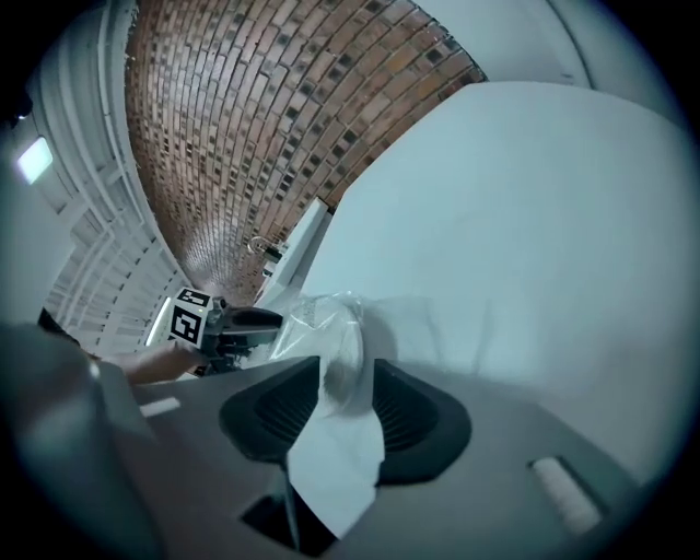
[request] i need the depth for the point at (217,317)
I need it in centimetres. Tell me briefly.
[reply] I'd estimate 22.8 cm.
[request] farther from camera: the point at (261,290) or the point at (301,159)? Tell me briefly.
[reply] The point at (261,290) is the farther one.
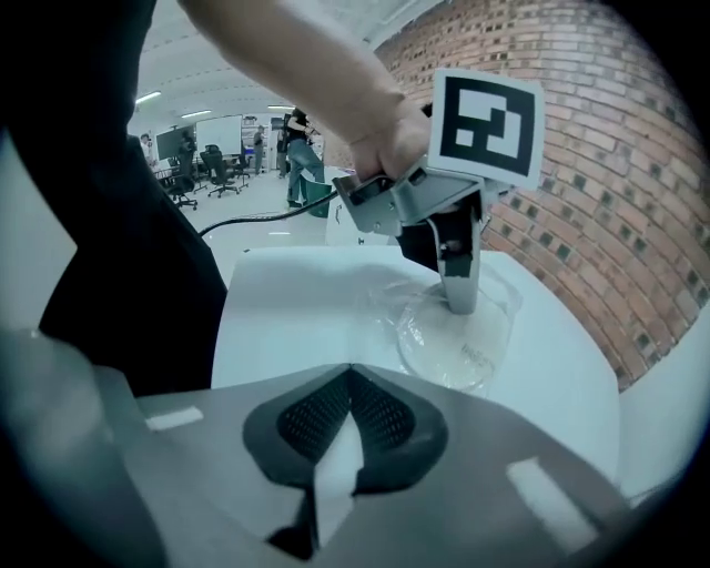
[request] i need the depth for the point at (341,311)
I need it in centimetres. Tell me briefly.
[reply] I'd estimate 15.9 cm.
[request] farther from camera: the point at (241,191) or the point at (340,361)? Tell me briefly.
[reply] The point at (241,191) is the farther one.
